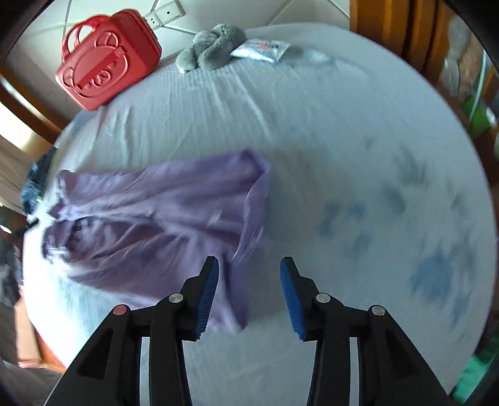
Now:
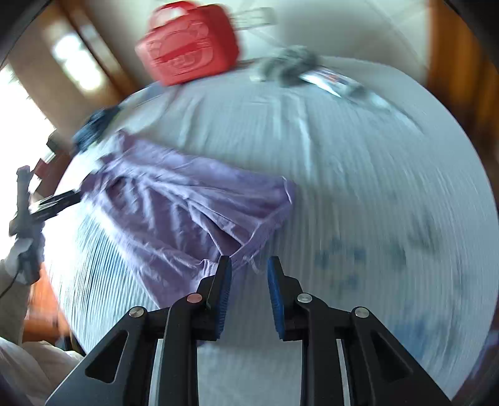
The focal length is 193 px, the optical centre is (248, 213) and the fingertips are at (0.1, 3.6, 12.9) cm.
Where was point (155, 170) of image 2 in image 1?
[105, 199]
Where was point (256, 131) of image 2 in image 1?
[201, 120]
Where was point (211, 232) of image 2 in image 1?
[196, 236]
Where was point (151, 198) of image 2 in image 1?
[115, 231]
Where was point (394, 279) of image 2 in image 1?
[401, 221]
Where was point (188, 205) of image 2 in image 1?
[155, 220]
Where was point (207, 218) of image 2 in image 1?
[184, 224]
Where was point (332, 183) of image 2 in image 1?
[302, 148]
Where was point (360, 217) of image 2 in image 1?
[345, 173]
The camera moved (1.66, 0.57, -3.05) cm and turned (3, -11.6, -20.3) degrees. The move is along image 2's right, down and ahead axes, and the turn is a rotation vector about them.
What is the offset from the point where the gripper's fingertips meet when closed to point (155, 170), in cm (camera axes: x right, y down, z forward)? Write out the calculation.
Same point in image 1: (105, 199)
Lens distortion: too large to triangulate
Estimated depth ≈ 28.6 cm
Right of the camera ≈ -15.2 cm
Down from the camera ≈ -7.1 cm
Offset = (right, down, depth) − fingertips = (-15.2, -7.1, 28.6) − (0.1, 3.6, 12.9) = (-15.3, -10.7, 15.7) cm
Between the fingers? no
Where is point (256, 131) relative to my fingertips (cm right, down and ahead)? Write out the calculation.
Same point in image 1: (201, 120)
Lens distortion: too large to triangulate
Estimated depth ≈ 28.8 cm
Right of the camera ≈ 1.3 cm
Down from the camera ≈ -13.0 cm
Offset = (right, down, depth) − fingertips = (1.3, -13.0, 28.8) − (0.1, 3.6, 12.9) = (1.2, -16.6, 15.9) cm
Between the fingers? no
